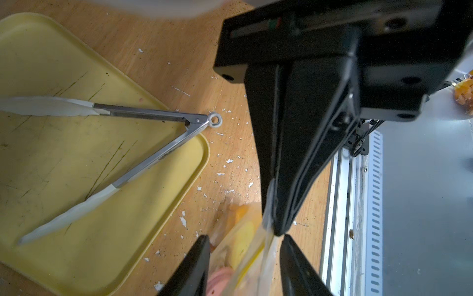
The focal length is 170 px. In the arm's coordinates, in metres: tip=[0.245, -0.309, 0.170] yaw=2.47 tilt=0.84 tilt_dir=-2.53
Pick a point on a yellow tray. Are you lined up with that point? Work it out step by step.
Yellow tray: pixel (63, 156)
Spot straight below the gripper: (208, 223)
Offset right in the picture ~ -0.182 m
Offset up in the picture ~ 0.075 m
Picture right, in the arm's axes = (cos(yaw), sin(yaw)) = (cos(2.47), sin(2.47)) = (-0.783, 0.622)
Picture up, in the arm's axes = (-sin(yaw), cos(yaw)) = (-0.622, -0.783)
Move = offset right * picture right + offset up * picture up = -0.182 * (-0.783, 0.622) + 0.075 * (-0.622, -0.783) = (0.096, -0.172) m
Target = tip + move = (0.245, -0.309) + (0.096, -0.172) = (0.341, -0.481) m
Length of the move = sqrt(0.096**2 + (-0.172)**2) = 0.197 m
Lined up (within 0.02 m)? 0.197 >= 0.02, so no
